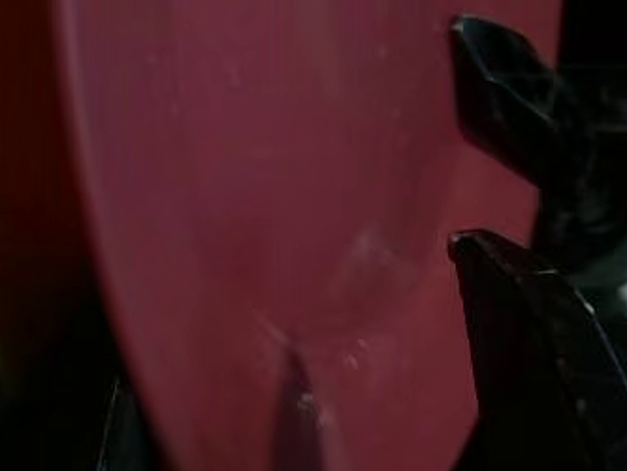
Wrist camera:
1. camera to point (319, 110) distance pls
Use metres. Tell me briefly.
The distance between the lens and point (319, 110) is 0.149 metres.
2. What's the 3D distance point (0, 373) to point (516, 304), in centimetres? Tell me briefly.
Measured point to point, point (0, 373) and point (516, 304) are 5.5 centimetres apart.
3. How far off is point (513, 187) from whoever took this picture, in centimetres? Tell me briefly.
In this image, the depth of point (513, 187) is roughly 22.7 centimetres.
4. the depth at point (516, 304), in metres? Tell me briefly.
The camera is separated from point (516, 304) by 0.088 metres.
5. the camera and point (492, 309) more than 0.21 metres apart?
No.
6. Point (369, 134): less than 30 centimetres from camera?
Yes.
